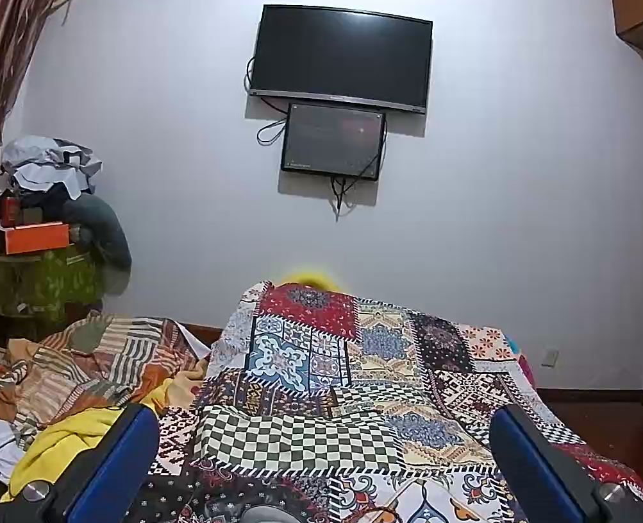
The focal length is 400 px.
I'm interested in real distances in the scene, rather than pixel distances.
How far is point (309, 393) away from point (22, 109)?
86.21 inches

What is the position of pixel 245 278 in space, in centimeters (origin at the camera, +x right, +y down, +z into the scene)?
(-34.4, 7.5, 175.7)

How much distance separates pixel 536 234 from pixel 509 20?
105.8cm

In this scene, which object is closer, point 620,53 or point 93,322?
point 93,322

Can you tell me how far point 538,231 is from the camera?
1.653 m

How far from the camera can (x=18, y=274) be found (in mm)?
1290

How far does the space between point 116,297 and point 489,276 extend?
1808mm

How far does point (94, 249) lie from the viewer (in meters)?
1.611

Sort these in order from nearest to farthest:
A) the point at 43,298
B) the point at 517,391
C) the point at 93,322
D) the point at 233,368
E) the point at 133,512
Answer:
the point at 133,512 < the point at 233,368 < the point at 517,391 < the point at 93,322 < the point at 43,298

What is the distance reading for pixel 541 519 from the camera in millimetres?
68

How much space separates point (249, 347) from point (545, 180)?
1.559 metres

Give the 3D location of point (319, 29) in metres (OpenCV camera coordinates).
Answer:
(-0.010, -1.006, 1.494)

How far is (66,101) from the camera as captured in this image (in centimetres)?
162.2

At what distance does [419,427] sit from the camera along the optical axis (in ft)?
1.798

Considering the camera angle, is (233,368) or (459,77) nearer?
(233,368)

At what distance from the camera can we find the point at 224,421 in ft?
1.566

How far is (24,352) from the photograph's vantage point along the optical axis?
805 millimetres

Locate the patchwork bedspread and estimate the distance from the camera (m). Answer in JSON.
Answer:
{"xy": [354, 368], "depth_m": 0.823}
